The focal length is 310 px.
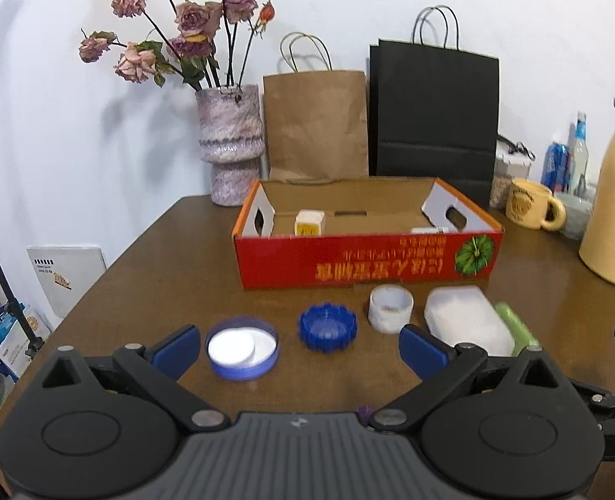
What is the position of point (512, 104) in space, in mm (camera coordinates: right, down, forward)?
(513, -362, 592)

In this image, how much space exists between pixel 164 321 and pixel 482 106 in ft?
2.15

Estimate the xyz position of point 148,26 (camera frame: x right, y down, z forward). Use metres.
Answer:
(-0.382, -0.542, 0.536)

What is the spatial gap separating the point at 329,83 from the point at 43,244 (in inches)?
43.47

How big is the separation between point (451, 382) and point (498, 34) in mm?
823

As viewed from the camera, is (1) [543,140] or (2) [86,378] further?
(1) [543,140]

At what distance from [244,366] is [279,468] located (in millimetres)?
219

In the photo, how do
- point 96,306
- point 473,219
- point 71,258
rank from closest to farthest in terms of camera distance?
1. point 96,306
2. point 473,219
3. point 71,258

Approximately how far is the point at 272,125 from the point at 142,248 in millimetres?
363

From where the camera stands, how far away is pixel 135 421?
5.1 centimetres

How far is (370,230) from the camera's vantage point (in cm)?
51.8

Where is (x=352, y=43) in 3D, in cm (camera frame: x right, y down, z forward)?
(10.0, -44.8, 56.5)

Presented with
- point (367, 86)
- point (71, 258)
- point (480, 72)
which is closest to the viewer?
point (480, 72)

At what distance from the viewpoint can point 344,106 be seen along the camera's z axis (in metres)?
0.58

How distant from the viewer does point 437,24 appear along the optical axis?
523mm

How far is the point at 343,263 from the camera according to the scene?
1.171 feet

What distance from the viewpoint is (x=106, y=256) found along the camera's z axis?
855 mm

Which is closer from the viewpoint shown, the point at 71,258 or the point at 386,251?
the point at 386,251

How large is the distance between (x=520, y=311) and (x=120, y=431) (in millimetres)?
406

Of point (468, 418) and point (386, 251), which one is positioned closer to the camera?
point (468, 418)

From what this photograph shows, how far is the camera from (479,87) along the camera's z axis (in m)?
0.49

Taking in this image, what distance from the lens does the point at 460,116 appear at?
52.1 cm

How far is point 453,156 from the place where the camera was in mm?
559
